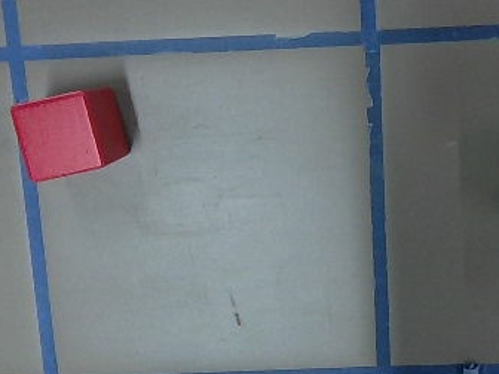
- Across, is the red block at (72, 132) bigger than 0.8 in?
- yes
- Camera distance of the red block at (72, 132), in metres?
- 0.419 m or so.
